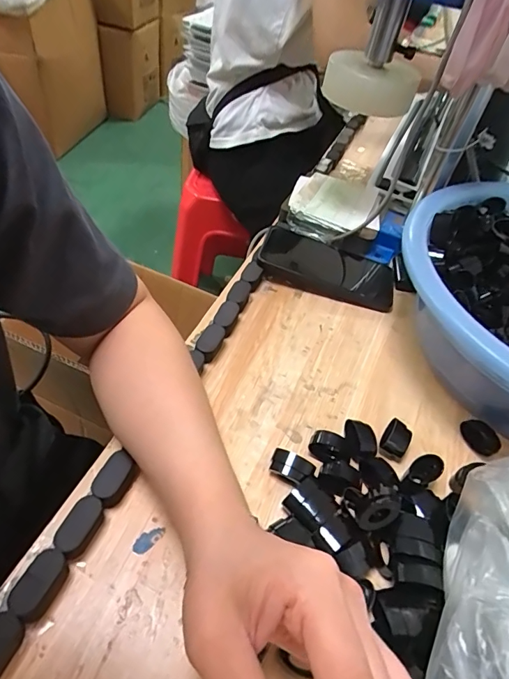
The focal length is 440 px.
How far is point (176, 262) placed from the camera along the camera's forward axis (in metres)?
1.145

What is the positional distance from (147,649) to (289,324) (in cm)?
30.4

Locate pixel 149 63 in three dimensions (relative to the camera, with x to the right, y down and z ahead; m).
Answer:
(-0.553, -1.458, 2.314)

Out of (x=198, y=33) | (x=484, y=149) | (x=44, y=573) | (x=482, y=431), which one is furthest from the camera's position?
(x=198, y=33)

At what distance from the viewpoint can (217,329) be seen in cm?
42.2

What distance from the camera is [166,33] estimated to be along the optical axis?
2.323 m

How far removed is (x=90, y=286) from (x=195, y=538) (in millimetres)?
181

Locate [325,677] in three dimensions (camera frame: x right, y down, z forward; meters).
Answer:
(0.023, 0.111, 0.144)

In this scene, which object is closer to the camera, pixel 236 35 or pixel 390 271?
pixel 390 271

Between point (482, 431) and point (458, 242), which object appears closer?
point (482, 431)

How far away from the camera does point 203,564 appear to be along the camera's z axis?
0.628ft

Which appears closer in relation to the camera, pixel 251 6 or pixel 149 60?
pixel 251 6

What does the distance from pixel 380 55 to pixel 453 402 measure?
34.8 centimetres

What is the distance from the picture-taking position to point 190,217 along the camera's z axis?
1.045 metres

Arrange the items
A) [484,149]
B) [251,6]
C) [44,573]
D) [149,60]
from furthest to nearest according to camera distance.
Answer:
[149,60] > [251,6] > [484,149] > [44,573]

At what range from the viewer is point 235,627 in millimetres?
172

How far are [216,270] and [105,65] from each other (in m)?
1.423

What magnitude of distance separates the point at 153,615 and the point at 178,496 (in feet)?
0.305

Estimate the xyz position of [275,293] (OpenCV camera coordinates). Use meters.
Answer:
(0.024, -0.053, 0.501)

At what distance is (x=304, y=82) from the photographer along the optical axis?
2.831 feet

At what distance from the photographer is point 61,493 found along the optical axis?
459 millimetres

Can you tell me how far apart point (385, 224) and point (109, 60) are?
2232 mm

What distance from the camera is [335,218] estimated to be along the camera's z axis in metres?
0.555
